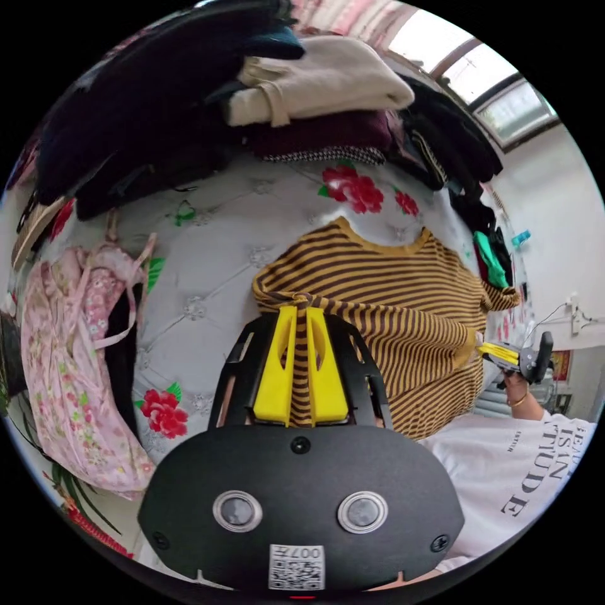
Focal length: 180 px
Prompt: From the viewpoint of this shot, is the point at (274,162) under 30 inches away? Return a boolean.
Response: true

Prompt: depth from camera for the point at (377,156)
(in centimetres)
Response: 30.2 centimetres

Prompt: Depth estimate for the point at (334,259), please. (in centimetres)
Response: 27.6 centimetres

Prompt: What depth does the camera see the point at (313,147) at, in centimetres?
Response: 25.8 centimetres

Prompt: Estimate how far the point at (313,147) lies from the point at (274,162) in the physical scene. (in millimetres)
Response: 82 millimetres

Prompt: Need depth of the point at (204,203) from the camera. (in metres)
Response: 0.236 metres

